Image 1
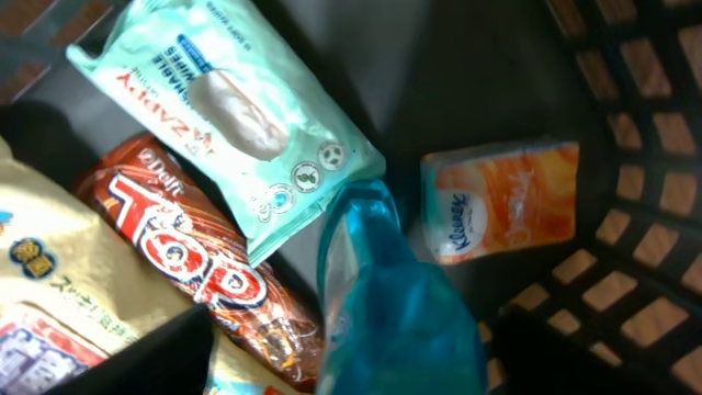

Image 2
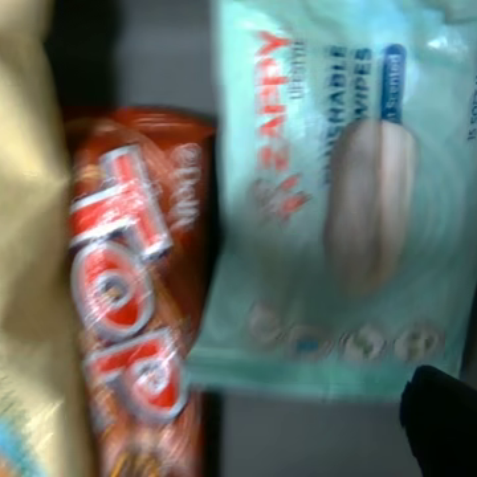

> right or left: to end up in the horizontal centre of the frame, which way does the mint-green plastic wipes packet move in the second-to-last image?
right
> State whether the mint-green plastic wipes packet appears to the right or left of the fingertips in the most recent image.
right
